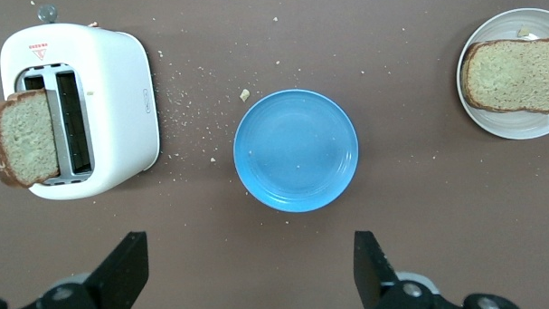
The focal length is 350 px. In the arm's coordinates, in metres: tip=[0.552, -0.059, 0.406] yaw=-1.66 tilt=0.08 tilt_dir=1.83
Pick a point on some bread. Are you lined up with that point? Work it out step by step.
Bread: pixel (16, 133)
Going straight down, the gripper lands at: (286, 115)
Error right in the picture ≈ -0.288 m
Error up in the picture ≈ 0.012 m (measured in the arm's xy plane; from this camera angle, the point appears below the landing spot)
Picture right, in the arm's axes = (cos(yaw), sin(yaw)) = (cos(-1.66), sin(-1.66)) = (-0.089, -0.996)
Picture up, in the arm's axes = (-sin(yaw), cos(yaw)) = (0.996, -0.089)
Move = error right · picture right + error up · picture up = -0.288 · (-0.089, -0.996) + 0.012 · (0.996, -0.089) = (0.038, 0.286) m
New position = tip + move = (0.552, -0.059) + (0.038, 0.286) = (0.590, 0.227) m
Length of the move = √(0.038² + 0.286²) = 0.289 m
Lined up (within 0.02 m)? 0.289 ≥ 0.02, so no
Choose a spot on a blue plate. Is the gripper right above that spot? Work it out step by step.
Blue plate: pixel (296, 140)
Going straight down, the gripper lands at: (286, 115)
Error right in the picture ≈ 0.015 m
Error up in the picture ≈ -0.041 m
Picture right, in the arm's axes = (cos(yaw), sin(yaw)) = (cos(-1.66), sin(-1.66)) = (-0.089, -0.996)
Picture up, in the arm's axes = (-sin(yaw), cos(yaw)) = (0.996, -0.089)
Move = error right · picture right + error up · picture up = 0.015 · (-0.089, -0.996) + (-0.041) · (0.996, -0.089) = (-0.042, -0.011) m
New position = tip + move = (0.552, -0.059) + (-0.042, -0.011) = (0.510, -0.070) m
Length of the move = √((-0.042)² + (-0.011)²) = 0.043 m
Lined up (within 0.02 m)? 0.043 ≥ 0.02, so no
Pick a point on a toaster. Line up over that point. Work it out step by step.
Toaster: pixel (93, 71)
Going straight down, the gripper lands at: (286, 115)
Error right in the picture ≈ -0.227 m
Error up in the picture ≈ 0.079 m
Picture right, in the arm's axes = (cos(yaw), sin(yaw)) = (cos(-1.66), sin(-1.66)) = (-0.089, -0.996)
Picture up, in the arm's axes = (-sin(yaw), cos(yaw)) = (0.996, -0.089)
Move = error right · picture right + error up · picture up = -0.227 · (-0.089, -0.996) + 0.079 · (0.996, -0.089) = (0.099, 0.219) m
New position = tip + move = (0.552, -0.059) + (0.099, 0.219) = (0.651, 0.160) m
Length of the move = √(0.099² + 0.219²) = 0.240 m
Lined up before the move (within 0.02 m)? 0.240 ≥ 0.02, so no
